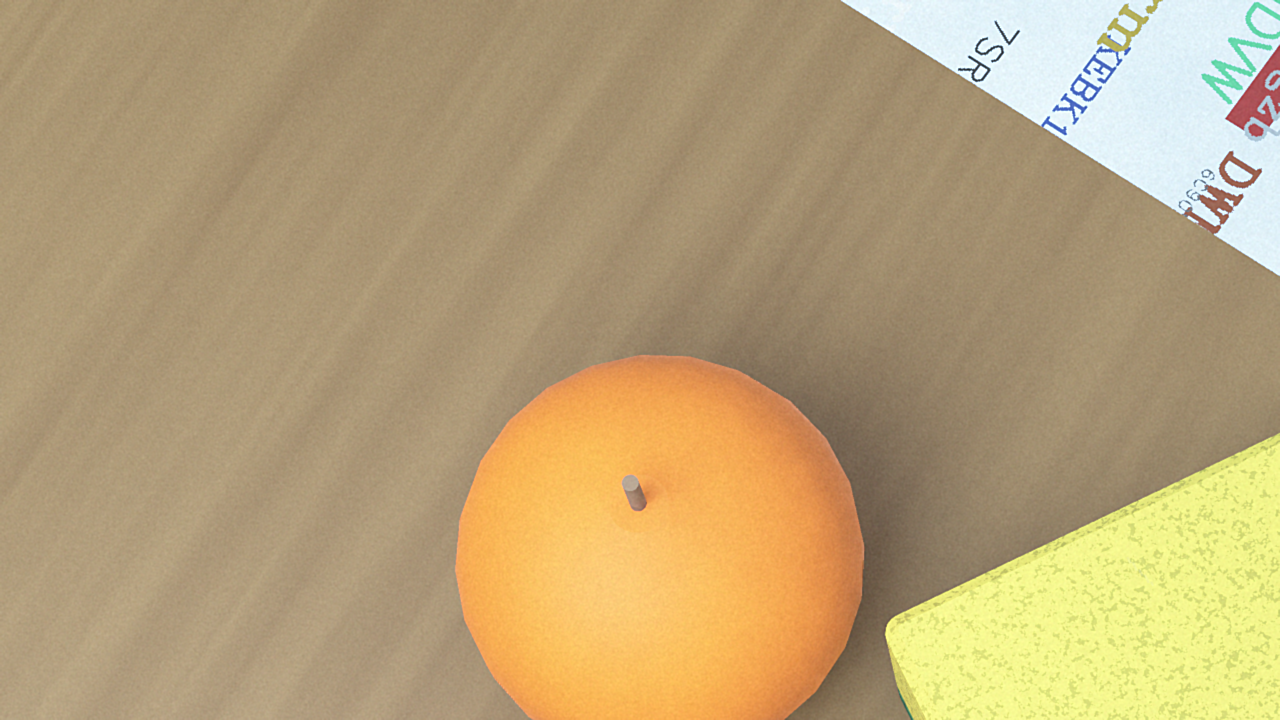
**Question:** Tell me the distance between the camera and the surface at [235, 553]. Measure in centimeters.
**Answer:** 67.1cm

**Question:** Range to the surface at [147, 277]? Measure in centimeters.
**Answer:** 68.9cm

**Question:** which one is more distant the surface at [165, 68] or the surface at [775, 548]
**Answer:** the surface at [165, 68]

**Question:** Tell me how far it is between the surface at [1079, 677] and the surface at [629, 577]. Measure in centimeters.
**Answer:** 6.8cm

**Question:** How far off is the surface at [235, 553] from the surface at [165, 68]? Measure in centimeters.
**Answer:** 8.7cm

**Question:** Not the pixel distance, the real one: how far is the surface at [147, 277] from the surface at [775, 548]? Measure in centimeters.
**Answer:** 13.7cm

